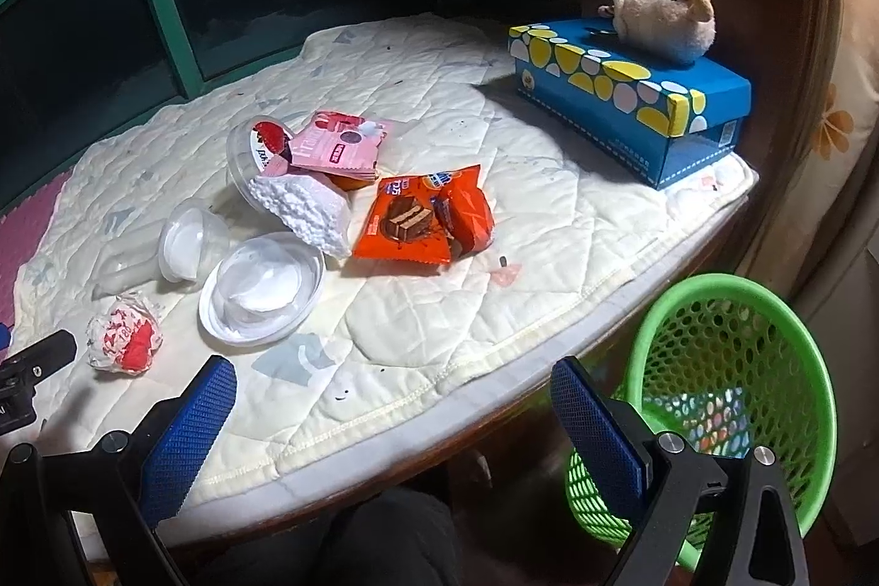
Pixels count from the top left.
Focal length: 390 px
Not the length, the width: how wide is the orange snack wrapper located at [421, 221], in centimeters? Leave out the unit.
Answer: 9.0
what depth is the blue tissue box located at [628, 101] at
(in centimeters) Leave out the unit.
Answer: 24.7
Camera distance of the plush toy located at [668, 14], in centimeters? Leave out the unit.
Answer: 21.1
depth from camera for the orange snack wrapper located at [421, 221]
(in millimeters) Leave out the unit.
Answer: 272
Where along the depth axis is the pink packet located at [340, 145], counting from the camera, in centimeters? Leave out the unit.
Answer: 27.7
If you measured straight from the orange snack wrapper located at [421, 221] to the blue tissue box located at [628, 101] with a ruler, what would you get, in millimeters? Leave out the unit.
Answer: 191
